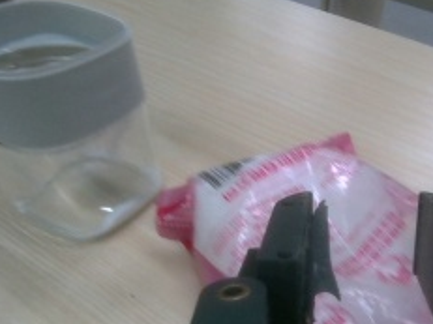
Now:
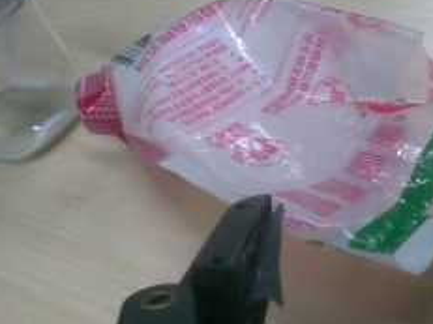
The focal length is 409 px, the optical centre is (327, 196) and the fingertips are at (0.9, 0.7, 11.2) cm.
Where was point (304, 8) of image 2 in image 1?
[391, 187]
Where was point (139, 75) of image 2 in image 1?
[226, 206]
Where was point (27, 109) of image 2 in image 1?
[101, 186]
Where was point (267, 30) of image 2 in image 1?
[350, 192]
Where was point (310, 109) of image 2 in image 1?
[379, 283]
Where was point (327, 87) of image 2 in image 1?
[397, 263]
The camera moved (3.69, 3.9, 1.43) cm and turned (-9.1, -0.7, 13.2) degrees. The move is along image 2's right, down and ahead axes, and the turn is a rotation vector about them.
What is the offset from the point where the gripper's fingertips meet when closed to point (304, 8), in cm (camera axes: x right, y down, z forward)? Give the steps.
Match in image 1: (391, 187)
Lens distortion: small
Without the rotation = (391, 187) rotated by (9.1, 0.7, -13.2) degrees = (386, 106)
Parallax in y = 106 − 8 = 98 px
Pixels from centre = 106 − 196 = -90 px
Depth = (focal length × move down − pixels from centre × move ahead) / parallax = (409 × 3.9 − (-90) × 1.43) / 98 = (1595.1 − (-128.7)) / 98 = 1723.8 / 98 = 17.6 cm
Right of the camera = (x − centre x) × depth / focal length = (304 − 327) × 17.6 / 409 = -1.0 cm
Down from the camera = (y − centre y) × depth / focal length = (8 − 196) × 17.6 / 409 = -8.1 cm
Offset = (right, down, depth) − fingertips = (-1.0, -8.1, 17.6) − (0.9, 0.7, 11.2) = (-1.9, -8.8, 6.4) cm
Would closing now pinch that exact spot? no
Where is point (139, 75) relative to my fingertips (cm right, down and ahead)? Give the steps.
Match in image 1: (226, 206)
Lens distortion: small
Without the rotation = (226, 206) rotated by (9.1, 0.7, -13.2) degrees = (228, 164)
Parallax in x = 228 − 139 = 89 px
Pixels from centre = 228 − 327 = -99 px
Depth = (focal length × move right − pixels from centre × move ahead) / parallax = (409 × 3.69 − (-99) × 1.43) / 89 = (1509.21 − (-141.57)) / 89 = 1650.78 / 89 = 18.5 cm
Right of the camera = (x − centre x) × depth / focal length = (139 − 327) × 18.5 / 409 = -8.5 cm
Down from the camera = (y − centre y) × depth / focal length = (75 − 196) × 18.5 / 409 = -5.5 cm
Offset = (right, down, depth) − fingertips = (-8.5, -5.5, 18.5) − (0.9, 0.7, 11.2) = (-9.4, -6.2, 7.3) cm
Would closing now pinch that exact spot? no
